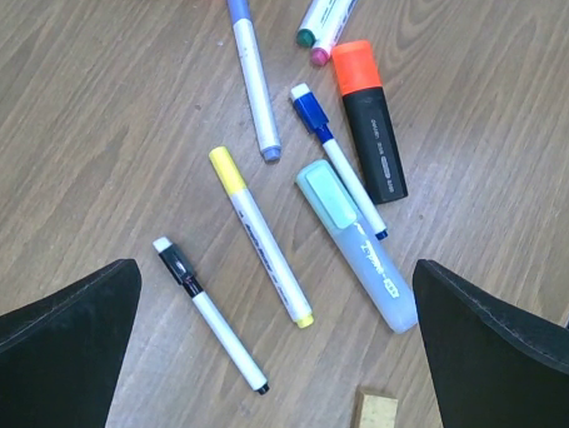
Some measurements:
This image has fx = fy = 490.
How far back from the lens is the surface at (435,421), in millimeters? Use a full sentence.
The surface at (435,421) appears at a camera distance of 306 millimeters.

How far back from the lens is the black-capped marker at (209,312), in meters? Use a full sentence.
Along the camera's viewing axis, the black-capped marker at (209,312) is 0.293 meters out.

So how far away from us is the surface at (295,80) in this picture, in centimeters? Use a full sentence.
The surface at (295,80) appears at a camera distance of 32.4 centimeters.

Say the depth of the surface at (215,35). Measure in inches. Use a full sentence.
Measured from the camera, the surface at (215,35) is 12.7 inches away.

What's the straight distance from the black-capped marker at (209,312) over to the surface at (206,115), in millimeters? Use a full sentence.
The estimated distance from the surface at (206,115) to the black-capped marker at (209,312) is 124 millimeters.

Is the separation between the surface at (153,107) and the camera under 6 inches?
no

